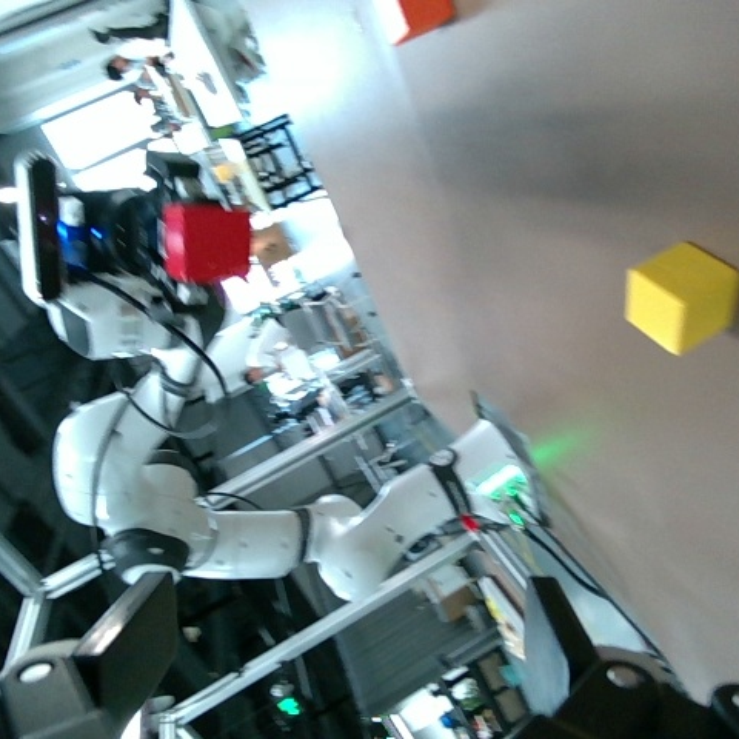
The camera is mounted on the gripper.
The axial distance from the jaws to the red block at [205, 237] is 30.0 cm.
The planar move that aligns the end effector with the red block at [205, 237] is 13.0 cm to the left and 12.7 cm up.
